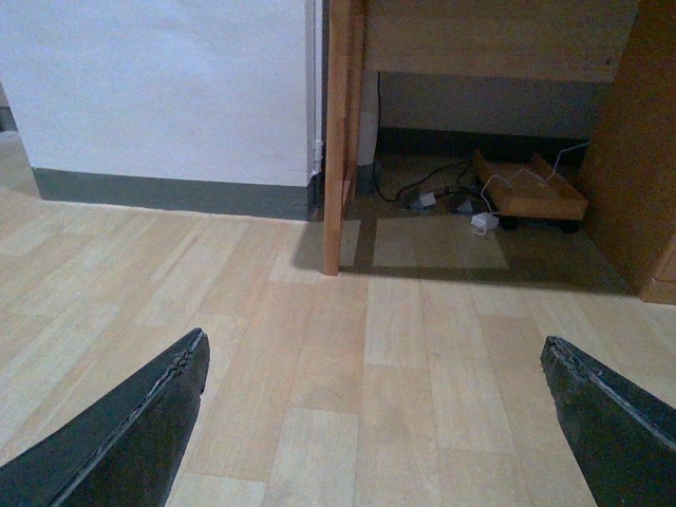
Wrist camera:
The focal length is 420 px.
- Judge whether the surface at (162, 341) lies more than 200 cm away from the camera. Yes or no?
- no
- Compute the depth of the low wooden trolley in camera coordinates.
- 135.3 cm
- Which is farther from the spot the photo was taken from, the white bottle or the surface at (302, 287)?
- I can't spot any white bottle.
